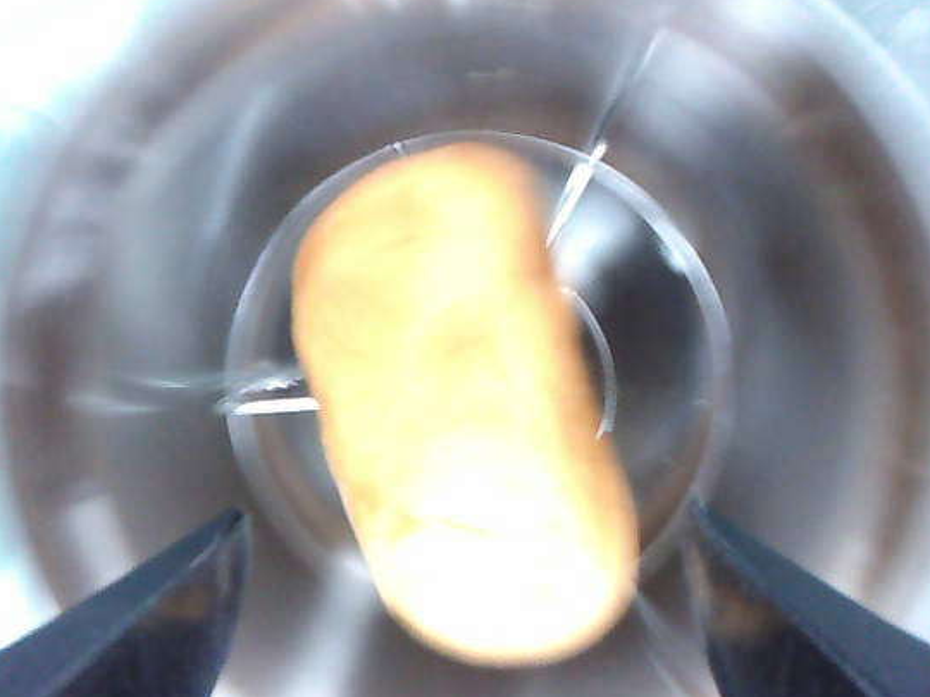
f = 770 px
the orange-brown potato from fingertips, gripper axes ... Left by 0.3 cm; up by 1.9 cm; forward by 1.0 cm
